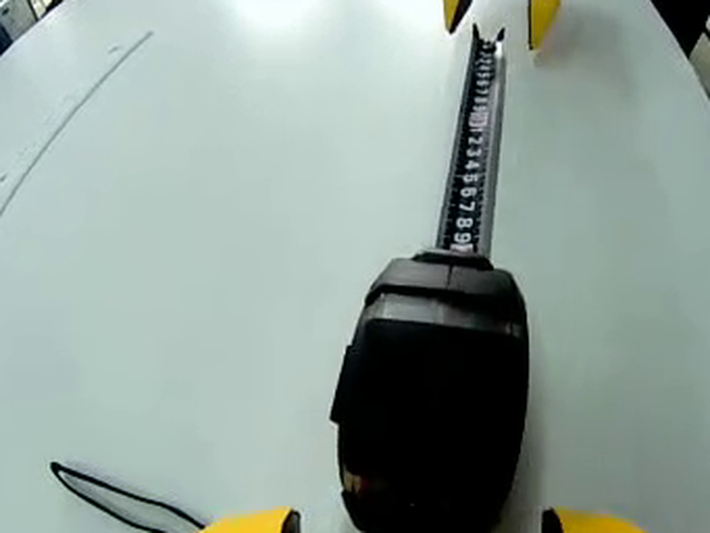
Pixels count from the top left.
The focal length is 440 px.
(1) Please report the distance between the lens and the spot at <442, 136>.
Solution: ~0.250 m
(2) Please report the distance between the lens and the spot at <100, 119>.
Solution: ~0.330 m
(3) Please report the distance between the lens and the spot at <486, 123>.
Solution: ~0.251 m
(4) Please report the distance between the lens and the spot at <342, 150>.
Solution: ~0.252 m
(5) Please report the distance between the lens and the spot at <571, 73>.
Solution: ~0.284 m
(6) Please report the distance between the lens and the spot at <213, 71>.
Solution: ~0.334 m
